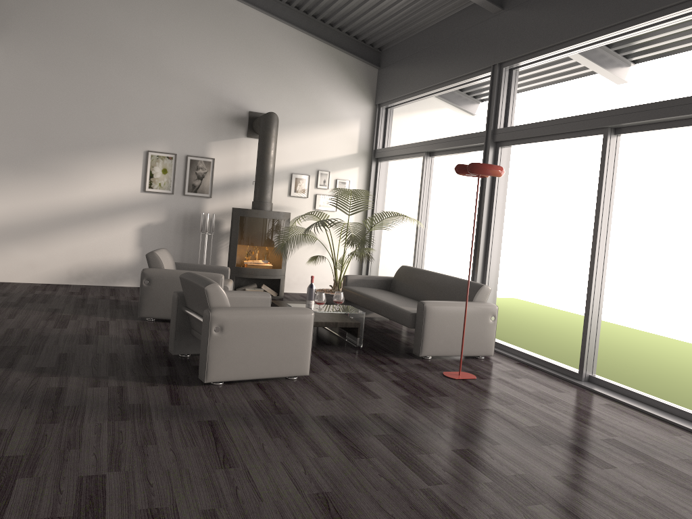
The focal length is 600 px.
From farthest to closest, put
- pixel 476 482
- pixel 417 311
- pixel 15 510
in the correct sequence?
1. pixel 417 311
2. pixel 476 482
3. pixel 15 510

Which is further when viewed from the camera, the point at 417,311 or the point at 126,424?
the point at 417,311

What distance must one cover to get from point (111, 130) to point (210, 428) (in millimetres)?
5961

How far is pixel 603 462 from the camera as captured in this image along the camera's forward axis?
11.2 feet

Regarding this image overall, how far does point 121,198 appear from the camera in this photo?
8.29 m

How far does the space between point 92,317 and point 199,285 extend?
7.93ft

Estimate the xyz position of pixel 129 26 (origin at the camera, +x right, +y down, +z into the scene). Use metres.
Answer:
(-2.96, -2.87, 8.19)

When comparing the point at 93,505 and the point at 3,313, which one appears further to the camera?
the point at 3,313

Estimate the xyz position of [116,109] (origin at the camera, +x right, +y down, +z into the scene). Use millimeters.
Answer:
(-3142, -1733, 8202)

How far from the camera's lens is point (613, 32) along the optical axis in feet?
16.7

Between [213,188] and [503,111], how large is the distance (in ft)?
14.2

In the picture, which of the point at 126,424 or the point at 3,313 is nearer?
the point at 126,424

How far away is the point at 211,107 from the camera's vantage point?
8.66 meters

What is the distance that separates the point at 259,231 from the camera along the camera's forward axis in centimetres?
829

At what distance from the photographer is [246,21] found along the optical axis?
345 inches

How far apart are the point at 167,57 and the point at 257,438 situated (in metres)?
6.55

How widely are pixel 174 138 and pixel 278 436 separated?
6.07 m

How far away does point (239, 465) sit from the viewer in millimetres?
2939

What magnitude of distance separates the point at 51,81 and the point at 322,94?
12.4 ft

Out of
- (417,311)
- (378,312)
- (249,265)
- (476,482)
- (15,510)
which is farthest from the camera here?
(249,265)

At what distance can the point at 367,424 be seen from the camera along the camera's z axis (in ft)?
12.1

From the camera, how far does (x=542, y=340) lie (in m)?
7.13

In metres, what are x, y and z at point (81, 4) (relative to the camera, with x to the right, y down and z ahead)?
(-3.51, -3.08, 7.96)
